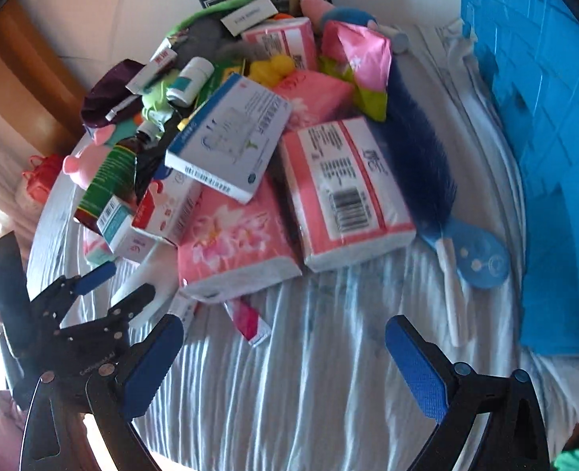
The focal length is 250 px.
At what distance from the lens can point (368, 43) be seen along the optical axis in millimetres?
192

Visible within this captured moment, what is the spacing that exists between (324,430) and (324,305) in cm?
10.6

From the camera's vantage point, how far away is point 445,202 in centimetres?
18.6

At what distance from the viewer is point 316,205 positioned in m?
0.17

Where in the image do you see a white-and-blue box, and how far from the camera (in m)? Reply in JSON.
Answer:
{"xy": [230, 136], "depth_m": 0.173}

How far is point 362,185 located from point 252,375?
17.4 cm

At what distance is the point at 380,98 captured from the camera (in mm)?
222

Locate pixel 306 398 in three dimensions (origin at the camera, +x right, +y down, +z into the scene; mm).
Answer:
(15, 129, 163)

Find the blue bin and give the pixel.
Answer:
(559,152)

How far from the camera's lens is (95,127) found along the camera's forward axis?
0.935 ft

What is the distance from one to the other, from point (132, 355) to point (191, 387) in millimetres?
157

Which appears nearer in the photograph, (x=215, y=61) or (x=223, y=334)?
(x=223, y=334)

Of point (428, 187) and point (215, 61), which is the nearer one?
point (428, 187)

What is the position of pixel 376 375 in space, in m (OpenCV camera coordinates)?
(0.068, 0.108, 0.159)

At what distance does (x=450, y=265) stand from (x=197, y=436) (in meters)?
0.27

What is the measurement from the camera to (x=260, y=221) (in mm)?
170

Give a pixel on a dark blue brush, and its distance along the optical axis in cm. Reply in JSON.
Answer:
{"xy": [425, 164], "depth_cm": 20.2}

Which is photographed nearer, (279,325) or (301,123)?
(279,325)

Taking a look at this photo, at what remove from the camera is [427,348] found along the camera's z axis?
0.07 meters

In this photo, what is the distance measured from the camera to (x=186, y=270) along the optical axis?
0.17 metres
